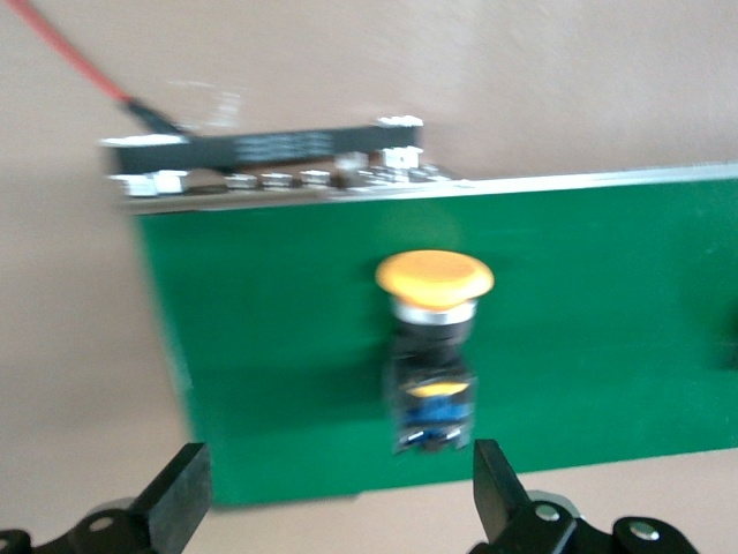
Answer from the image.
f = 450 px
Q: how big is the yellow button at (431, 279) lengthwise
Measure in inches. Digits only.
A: 1.9
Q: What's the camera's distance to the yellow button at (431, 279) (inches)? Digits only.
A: 6.8
